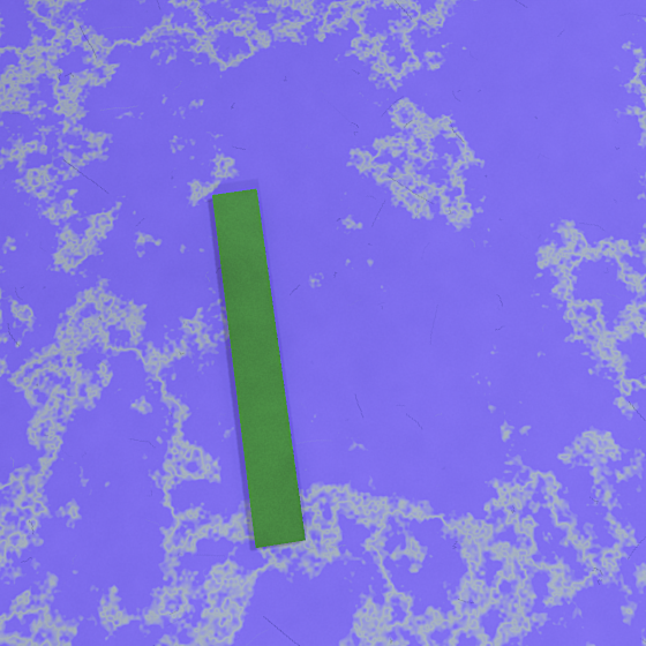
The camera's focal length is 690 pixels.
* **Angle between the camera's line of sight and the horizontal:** 77°
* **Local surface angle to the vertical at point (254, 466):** 90°
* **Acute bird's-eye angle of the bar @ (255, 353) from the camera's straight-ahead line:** 8°
